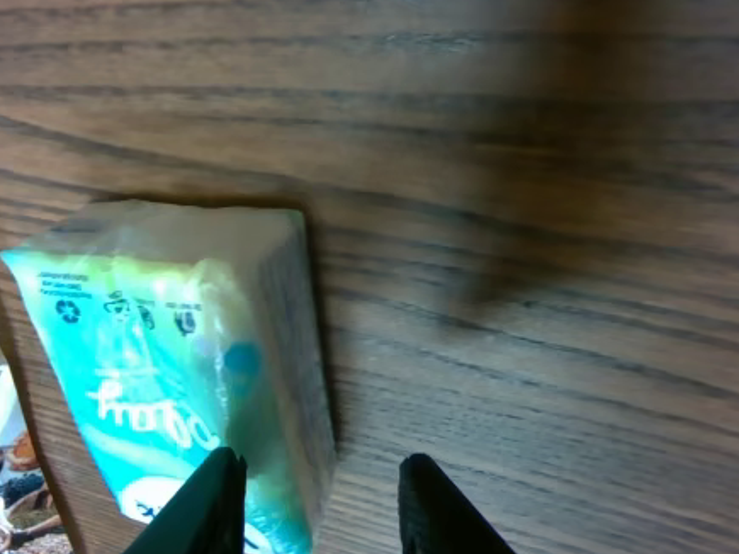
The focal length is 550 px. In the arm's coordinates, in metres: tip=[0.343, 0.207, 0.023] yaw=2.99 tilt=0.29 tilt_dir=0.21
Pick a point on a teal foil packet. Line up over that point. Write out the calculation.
Teal foil packet: pixel (163, 288)
Spot straight below the gripper: (372, 373)
Error right in the image ≈ -0.029 m
Error up in the image ≈ 0.032 m
Image right, in the arm's axes = (cos(yaw), sin(yaw)) = (cos(2.99), sin(2.99)) = (-0.989, 0.151)
Image up, in the arm's axes = (-sin(yaw), cos(yaw)) = (-0.151, -0.989)
Move = error right × image right + error up × image up = -0.029 × (-0.989, 0.151) + 0.032 × (-0.151, -0.989) = (0.024, -0.036) m
Goal = tip + move = (0.343, 0.207) + (0.024, -0.036) = (0.367, 0.171) m
Length of the move = √(0.024² + (-0.036)²) = 0.043 m
Lined up before the move (within 0.02 m)? 0.043 ≥ 0.02, so no
